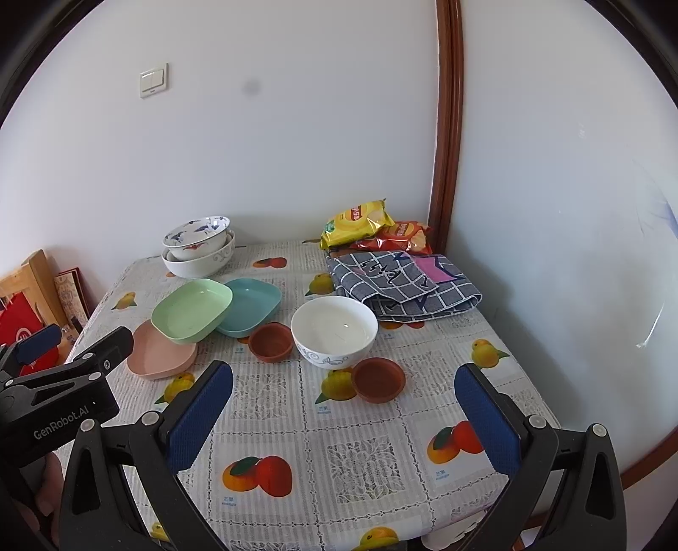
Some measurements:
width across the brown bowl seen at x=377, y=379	7.0cm
